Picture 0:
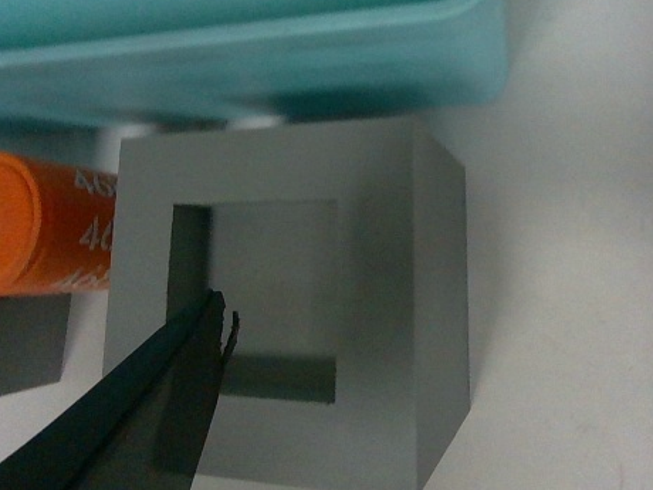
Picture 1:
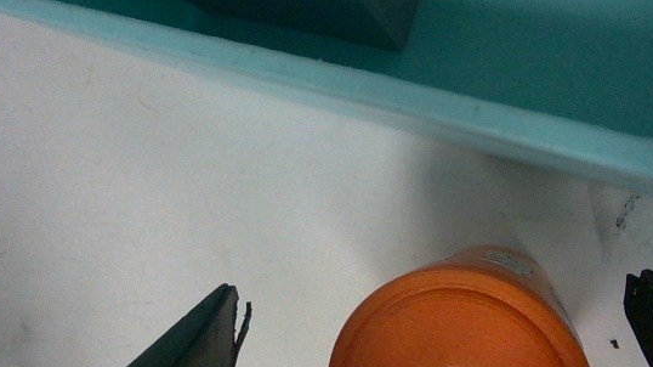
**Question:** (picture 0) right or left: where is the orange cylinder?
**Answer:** left

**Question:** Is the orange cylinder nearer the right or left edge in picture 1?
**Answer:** right

